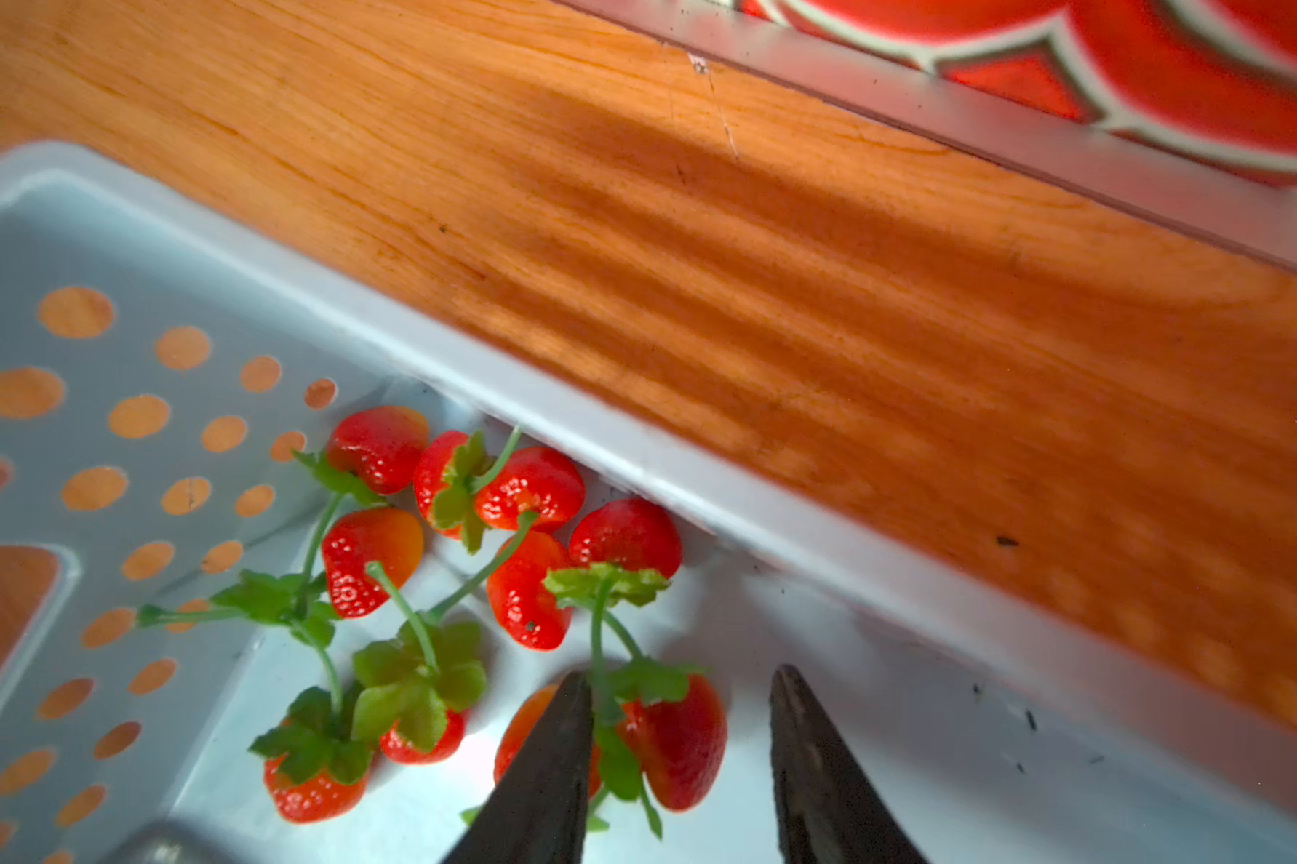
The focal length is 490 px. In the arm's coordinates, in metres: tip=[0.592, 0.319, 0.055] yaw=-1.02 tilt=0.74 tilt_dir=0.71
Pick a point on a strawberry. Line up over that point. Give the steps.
Strawberry: pixel (375, 534)
Spot straight below the gripper: (699, 675)
Offset right in the picture: about -0.082 m
Offset up in the picture: about 0.029 m
Picture right, in the arm's axes = (cos(yaw), sin(yaw)) = (cos(-1.02), sin(-1.02)) = (0.523, -0.852)
Picture up, in the arm's axes = (-sin(yaw), cos(yaw)) = (0.852, 0.523)
Move = offset right * picture right + offset up * picture up = -0.082 * (0.523, -0.852) + 0.029 * (0.852, 0.523) = (-0.018, 0.085) m
Target = tip + move = (0.592, 0.319) + (-0.018, 0.085) = (0.574, 0.404) m
Distance to move = sqrt((-0.018)^2 + 0.085^2) = 0.087 m
Lined up before moving (within 0.02 m)? 0.087 >= 0.02, so no
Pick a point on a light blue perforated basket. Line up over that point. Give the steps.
Light blue perforated basket: pixel (1088, 777)
Spot straight below the gripper: (699, 675)
Offset right in the picture: about 0.084 m
Offset up in the picture: about -0.018 m
Picture right, in the arm's axes = (cos(yaw), sin(yaw)) = (cos(-1.02), sin(-1.02)) = (0.523, -0.852)
Picture up, in the arm's axes = (-sin(yaw), cos(yaw)) = (0.852, 0.523)
Move = offset right * picture right + offset up * picture up = 0.084 * (0.523, -0.852) + (-0.018) * (0.852, 0.523) = (0.029, -0.081) m
Target = tip + move = (0.592, 0.319) + (0.029, -0.081) = (0.621, 0.238) m
Distance to move = sqrt(0.029^2 + (-0.081)^2) = 0.086 m
Lined up before moving (within 0.02 m)? 0.086 >= 0.02, so no
